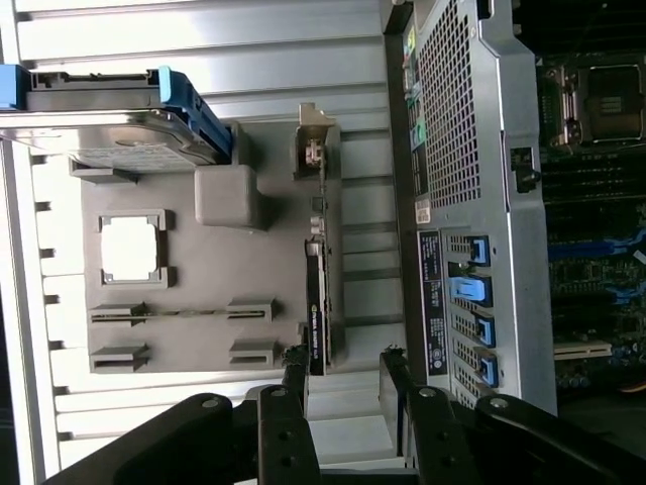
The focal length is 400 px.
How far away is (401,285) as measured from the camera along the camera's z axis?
33.3 centimetres

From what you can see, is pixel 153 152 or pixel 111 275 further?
pixel 111 275

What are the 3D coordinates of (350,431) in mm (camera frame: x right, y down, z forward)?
(25, 161, 344)

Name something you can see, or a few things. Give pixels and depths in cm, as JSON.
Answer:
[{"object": "open computer case", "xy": [454, 121], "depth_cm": 22.7}, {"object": "gpu", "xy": [318, 303], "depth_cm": 26.2}, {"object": "grey parts tray", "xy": [192, 273], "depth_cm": 33.4}]

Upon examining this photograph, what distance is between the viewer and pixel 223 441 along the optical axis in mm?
97

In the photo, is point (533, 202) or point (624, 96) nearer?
point (533, 202)

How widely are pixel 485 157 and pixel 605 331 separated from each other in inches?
9.35

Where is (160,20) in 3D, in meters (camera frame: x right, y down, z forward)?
(-0.137, -0.193, 0.335)

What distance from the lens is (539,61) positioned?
0.318 metres

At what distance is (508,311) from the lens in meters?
0.180

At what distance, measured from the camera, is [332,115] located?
338 mm

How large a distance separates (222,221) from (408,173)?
180mm

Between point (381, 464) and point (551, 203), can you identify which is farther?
point (381, 464)

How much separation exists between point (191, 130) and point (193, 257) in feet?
0.470

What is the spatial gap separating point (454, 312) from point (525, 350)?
0.136m

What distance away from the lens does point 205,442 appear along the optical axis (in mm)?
93

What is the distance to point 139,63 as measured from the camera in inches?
13.24

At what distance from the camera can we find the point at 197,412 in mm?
94
